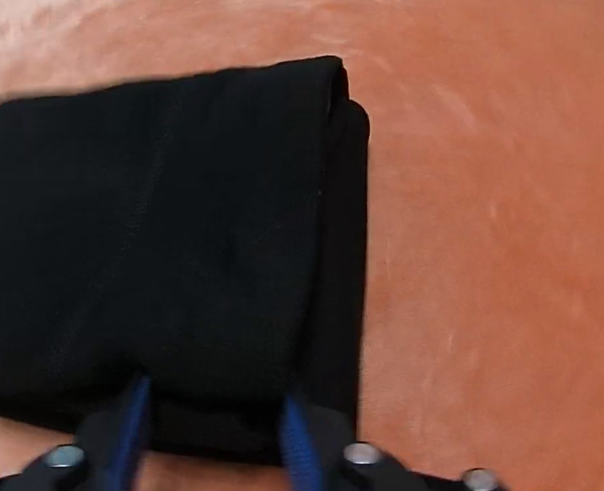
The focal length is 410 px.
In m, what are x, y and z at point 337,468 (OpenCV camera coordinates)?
(0.010, 0.047, 0.078)

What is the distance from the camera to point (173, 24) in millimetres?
338

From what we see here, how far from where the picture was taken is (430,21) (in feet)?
1.023

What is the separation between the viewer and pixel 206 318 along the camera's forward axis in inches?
4.65

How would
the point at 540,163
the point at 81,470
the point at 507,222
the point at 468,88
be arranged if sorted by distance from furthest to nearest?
1. the point at 468,88
2. the point at 540,163
3. the point at 507,222
4. the point at 81,470

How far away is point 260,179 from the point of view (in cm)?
15.0

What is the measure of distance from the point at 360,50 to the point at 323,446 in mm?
279

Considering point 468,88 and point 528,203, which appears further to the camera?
point 468,88

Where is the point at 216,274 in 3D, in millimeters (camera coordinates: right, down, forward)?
(-27, 9, 128)

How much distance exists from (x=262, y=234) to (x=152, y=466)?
98mm

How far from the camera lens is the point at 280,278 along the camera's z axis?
12.6 centimetres

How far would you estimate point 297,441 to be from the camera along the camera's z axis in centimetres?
9.1

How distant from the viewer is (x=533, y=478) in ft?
0.413

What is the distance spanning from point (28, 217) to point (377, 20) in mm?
306

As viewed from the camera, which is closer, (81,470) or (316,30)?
(81,470)

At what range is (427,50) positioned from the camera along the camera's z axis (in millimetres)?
282

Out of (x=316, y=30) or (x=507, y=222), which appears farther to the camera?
(x=316, y=30)

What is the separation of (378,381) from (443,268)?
2.38 inches

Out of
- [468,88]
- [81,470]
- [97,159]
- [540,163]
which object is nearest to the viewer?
[81,470]

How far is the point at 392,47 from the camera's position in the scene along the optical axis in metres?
0.285

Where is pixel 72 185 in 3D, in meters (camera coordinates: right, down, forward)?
(-0.101, -0.029, 0.161)

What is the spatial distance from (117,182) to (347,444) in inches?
5.36

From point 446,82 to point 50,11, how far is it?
536 millimetres
